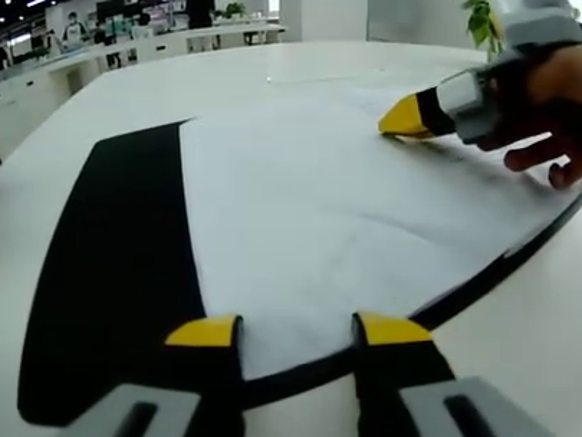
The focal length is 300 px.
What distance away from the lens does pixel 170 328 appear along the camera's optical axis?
0.126 m

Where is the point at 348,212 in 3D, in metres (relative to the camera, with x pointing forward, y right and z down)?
(0.182, 0.035, -0.004)

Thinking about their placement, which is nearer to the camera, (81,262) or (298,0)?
(81,262)

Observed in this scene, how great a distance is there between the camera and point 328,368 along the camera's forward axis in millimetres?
112

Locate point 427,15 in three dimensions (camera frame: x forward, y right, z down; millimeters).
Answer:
(2354, 1419, -2044)

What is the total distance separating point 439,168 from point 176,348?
0.685ft

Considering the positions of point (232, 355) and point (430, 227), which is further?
point (430, 227)

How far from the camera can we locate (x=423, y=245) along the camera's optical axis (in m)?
0.154

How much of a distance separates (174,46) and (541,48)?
7.526 ft

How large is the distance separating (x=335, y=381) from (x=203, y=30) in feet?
9.326

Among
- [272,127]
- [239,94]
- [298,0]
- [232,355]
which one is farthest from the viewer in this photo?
[298,0]

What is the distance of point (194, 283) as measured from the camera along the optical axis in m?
0.147

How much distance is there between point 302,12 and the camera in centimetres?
225.6

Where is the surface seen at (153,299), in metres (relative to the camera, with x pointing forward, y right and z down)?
(0.139, -0.069, 0.043)

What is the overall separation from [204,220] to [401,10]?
3562mm

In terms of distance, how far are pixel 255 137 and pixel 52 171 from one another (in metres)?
0.230

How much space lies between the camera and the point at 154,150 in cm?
27.4

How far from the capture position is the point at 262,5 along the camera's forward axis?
5464 mm

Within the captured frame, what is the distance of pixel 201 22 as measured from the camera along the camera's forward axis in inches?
138.66

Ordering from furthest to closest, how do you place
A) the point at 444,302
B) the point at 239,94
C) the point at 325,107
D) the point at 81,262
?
the point at 239,94 > the point at 325,107 > the point at 81,262 > the point at 444,302

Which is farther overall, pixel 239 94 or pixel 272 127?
pixel 239 94

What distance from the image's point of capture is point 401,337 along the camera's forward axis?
0.305 ft

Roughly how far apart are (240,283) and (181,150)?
17.3 centimetres
